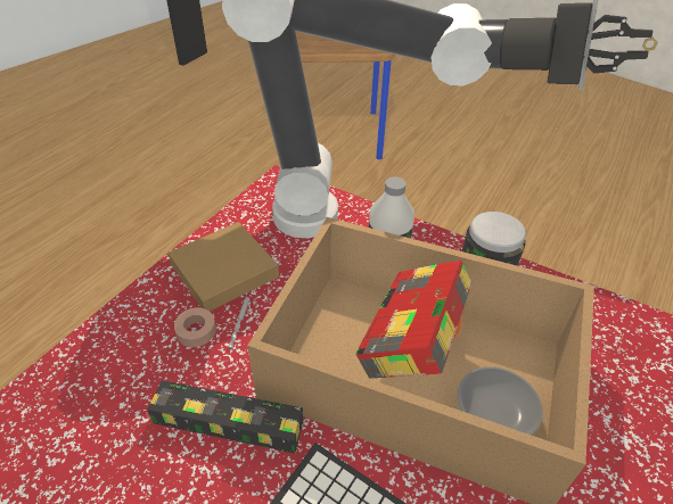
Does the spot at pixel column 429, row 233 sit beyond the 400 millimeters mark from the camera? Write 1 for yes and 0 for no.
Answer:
1
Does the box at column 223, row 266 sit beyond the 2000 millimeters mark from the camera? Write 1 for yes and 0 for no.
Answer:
0
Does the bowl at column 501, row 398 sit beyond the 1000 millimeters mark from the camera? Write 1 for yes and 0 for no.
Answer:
0
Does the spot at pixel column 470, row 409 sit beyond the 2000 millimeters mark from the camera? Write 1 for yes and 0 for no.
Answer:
0
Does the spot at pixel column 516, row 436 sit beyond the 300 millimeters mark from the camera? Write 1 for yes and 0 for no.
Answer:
1
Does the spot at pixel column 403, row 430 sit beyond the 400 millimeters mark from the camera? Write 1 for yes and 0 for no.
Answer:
1
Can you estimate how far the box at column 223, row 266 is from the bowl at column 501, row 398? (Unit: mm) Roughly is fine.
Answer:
459 millimeters.
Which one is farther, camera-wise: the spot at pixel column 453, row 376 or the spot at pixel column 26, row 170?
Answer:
The spot at pixel column 26, row 170.
